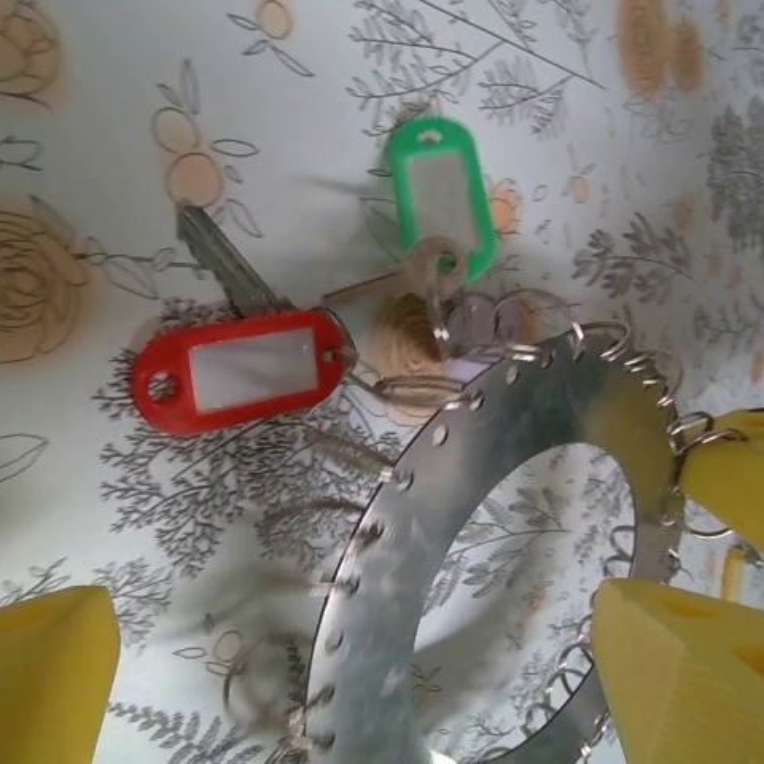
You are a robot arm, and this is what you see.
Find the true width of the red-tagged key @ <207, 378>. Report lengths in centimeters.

2.1 centimeters.

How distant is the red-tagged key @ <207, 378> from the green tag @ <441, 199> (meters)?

0.082 meters.

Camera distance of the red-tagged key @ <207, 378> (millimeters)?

125 millimeters.

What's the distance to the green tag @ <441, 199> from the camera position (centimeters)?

16.5 centimeters.

